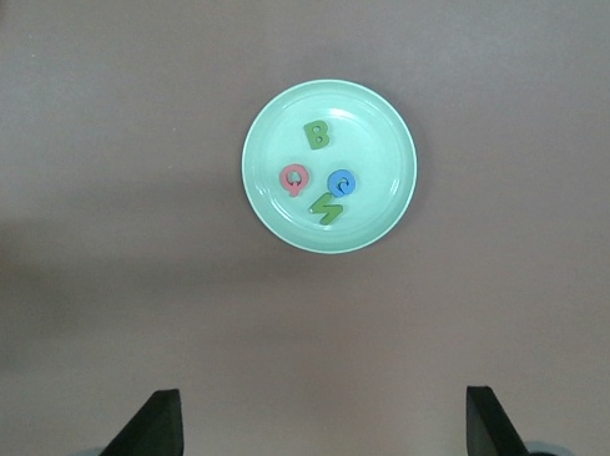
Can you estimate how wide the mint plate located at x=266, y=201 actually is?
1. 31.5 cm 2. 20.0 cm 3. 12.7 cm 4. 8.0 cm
2. 20.0 cm
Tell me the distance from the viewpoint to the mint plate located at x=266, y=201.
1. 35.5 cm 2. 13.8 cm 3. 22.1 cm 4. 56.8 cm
4. 56.8 cm
